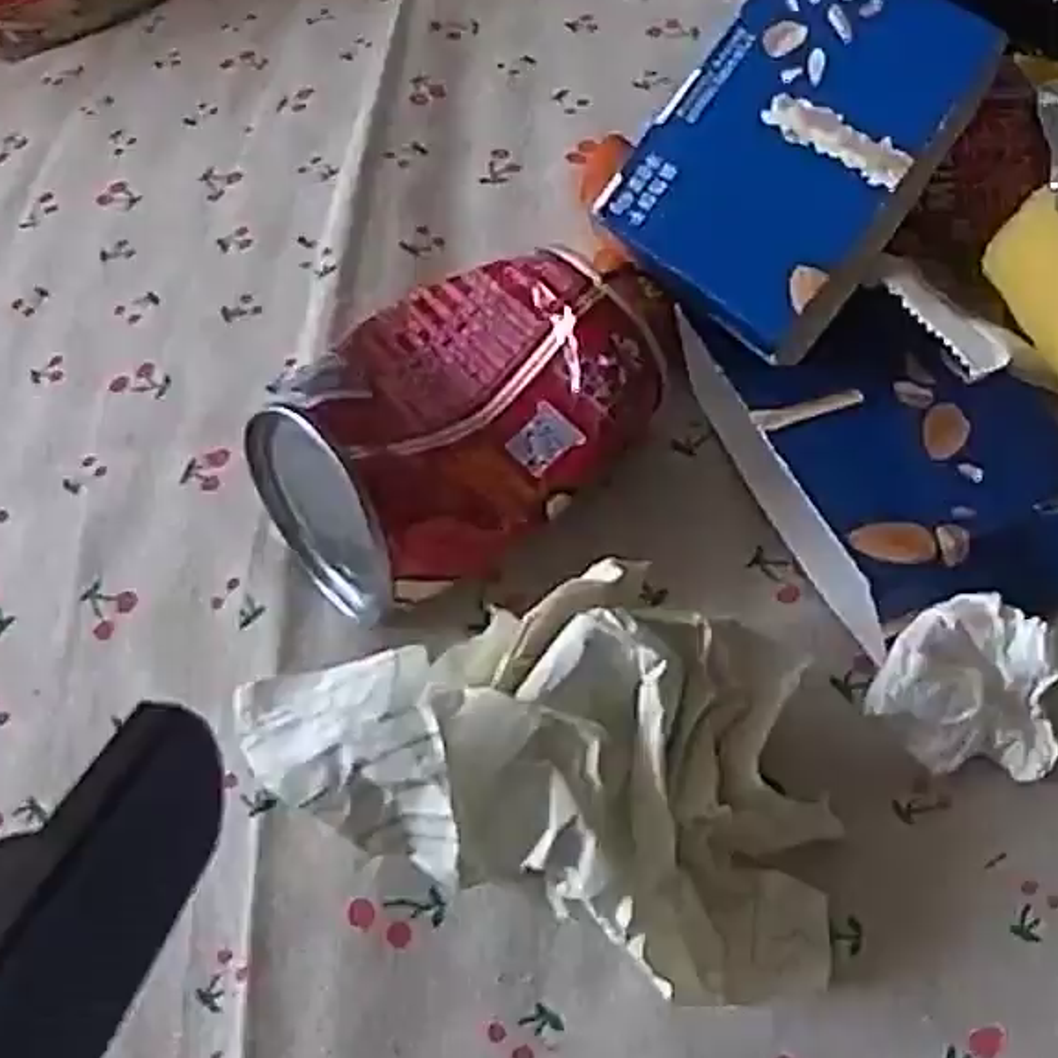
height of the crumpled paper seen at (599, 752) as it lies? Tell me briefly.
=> It's 5 centimetres tall.
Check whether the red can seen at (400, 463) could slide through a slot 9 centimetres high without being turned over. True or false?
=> true
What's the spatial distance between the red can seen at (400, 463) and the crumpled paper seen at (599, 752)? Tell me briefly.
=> approx 7 centimetres
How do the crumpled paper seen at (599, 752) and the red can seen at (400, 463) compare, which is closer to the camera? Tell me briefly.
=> The nearer one is the crumpled paper.
